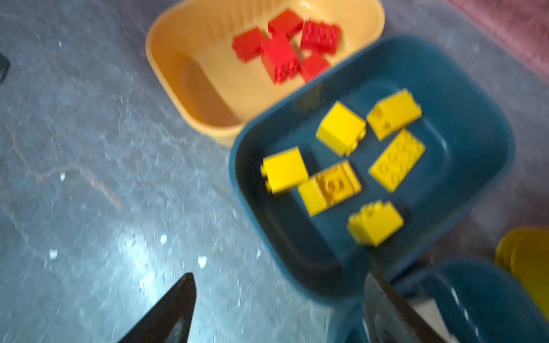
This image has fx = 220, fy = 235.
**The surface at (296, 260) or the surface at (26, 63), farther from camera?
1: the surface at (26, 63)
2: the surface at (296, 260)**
1

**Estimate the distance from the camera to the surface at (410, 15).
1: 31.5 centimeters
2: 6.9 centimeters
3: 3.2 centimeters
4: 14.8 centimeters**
1

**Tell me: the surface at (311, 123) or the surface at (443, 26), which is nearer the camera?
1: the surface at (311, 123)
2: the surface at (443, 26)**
1

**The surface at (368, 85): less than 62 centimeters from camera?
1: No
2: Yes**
2

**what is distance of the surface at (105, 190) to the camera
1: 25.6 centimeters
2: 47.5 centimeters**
1

